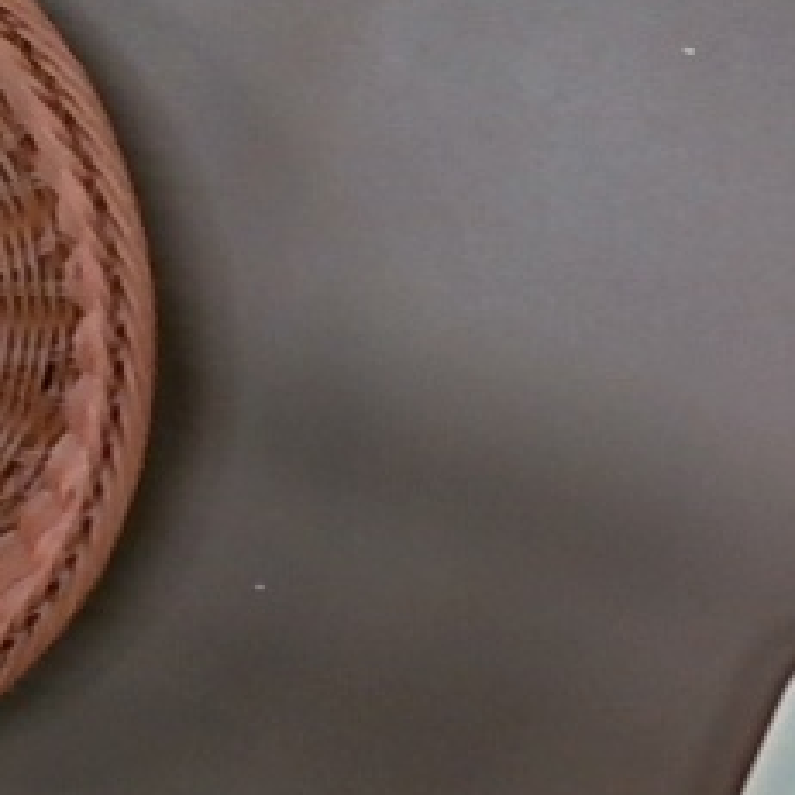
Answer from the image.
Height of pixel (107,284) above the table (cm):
5.3
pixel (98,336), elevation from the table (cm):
5.1
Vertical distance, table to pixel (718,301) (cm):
0.0
